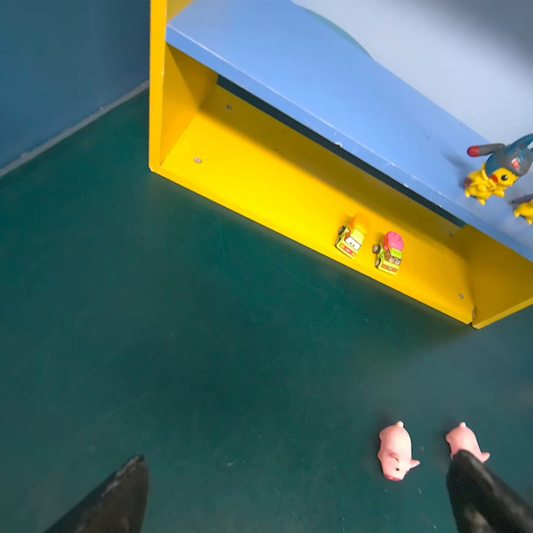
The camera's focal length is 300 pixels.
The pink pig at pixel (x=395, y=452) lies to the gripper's right.
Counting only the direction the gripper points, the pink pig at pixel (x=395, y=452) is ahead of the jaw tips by 12.7 centimeters.
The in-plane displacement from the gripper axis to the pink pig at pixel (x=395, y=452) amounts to 9.2 centimeters right and 17.2 centimeters down.
